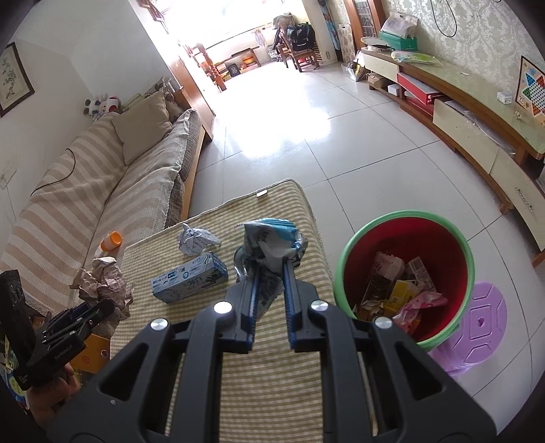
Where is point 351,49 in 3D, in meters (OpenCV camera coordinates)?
(0.968, -1.980, 1.805)

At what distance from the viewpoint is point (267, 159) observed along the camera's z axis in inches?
52.00

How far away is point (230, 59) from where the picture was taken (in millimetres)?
3418

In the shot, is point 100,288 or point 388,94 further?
point 388,94

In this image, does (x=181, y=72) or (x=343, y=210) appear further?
(x=181, y=72)

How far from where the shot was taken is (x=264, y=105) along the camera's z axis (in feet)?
6.39

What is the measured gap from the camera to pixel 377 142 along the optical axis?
106.4 centimetres

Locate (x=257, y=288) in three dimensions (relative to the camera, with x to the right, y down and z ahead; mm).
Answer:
(-7, 36, 97)

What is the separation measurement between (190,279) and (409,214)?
0.41 meters

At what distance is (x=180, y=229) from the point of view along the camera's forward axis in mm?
486

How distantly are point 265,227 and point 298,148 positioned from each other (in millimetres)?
1250

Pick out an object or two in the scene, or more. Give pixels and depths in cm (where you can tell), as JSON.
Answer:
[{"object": "blue toothpaste box", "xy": [189, 278], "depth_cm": 32.5}, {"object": "crumpled blue-and-white wrapper", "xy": [269, 239], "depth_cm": 12.0}, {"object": "purple stool", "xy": [477, 327]}, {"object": "crumpled grey paper ball", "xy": [196, 239], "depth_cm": 38.3}]

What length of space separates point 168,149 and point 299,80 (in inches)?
74.38

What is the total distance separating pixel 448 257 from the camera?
282mm

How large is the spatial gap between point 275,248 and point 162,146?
1.33 metres

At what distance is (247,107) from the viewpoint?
2085 mm

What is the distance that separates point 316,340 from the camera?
6.7 cm

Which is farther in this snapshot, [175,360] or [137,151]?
[137,151]
